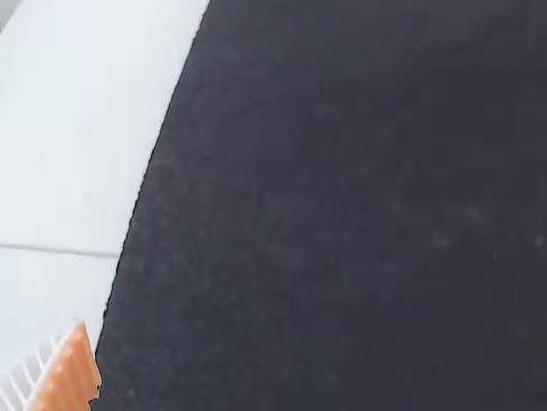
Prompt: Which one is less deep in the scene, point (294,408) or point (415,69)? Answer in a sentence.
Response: That's point (294,408).

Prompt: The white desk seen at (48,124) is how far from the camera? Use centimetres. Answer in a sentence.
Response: That's 51.7 centimetres.

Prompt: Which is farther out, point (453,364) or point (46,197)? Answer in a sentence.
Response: Point (46,197) is deeper.

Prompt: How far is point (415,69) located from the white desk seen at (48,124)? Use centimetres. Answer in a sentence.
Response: I'd say 32.5 centimetres.

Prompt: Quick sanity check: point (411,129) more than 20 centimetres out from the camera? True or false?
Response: true

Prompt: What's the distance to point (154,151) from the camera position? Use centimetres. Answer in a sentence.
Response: Point (154,151) sits about 46.8 centimetres away.

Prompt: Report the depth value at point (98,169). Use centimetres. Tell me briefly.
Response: Somewhere near 47.9 centimetres.

